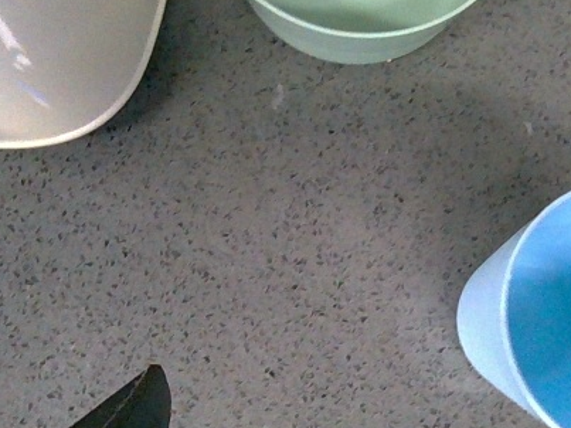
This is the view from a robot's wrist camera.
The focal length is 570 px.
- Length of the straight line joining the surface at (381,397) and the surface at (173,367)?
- 8.1 centimetres.
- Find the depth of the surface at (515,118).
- 23.8 centimetres.
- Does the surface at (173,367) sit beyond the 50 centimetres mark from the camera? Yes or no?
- No.
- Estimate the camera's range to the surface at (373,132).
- 23.7 centimetres.
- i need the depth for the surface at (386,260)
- 22.5 centimetres.
